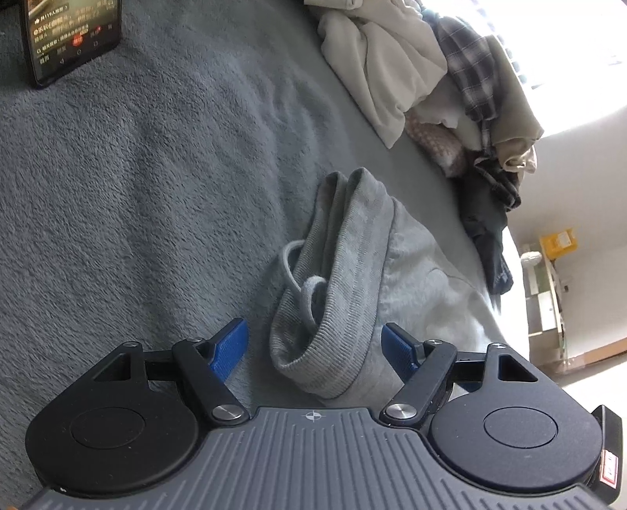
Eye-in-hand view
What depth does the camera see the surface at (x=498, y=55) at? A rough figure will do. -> ~13 inches
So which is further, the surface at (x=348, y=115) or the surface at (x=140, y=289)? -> the surface at (x=348, y=115)
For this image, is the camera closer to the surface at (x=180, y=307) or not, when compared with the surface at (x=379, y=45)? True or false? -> true
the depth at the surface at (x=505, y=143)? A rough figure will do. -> ~16 inches
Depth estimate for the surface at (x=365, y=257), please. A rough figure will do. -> ~7 inches
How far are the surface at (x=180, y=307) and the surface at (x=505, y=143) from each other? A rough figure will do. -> ~21 inches
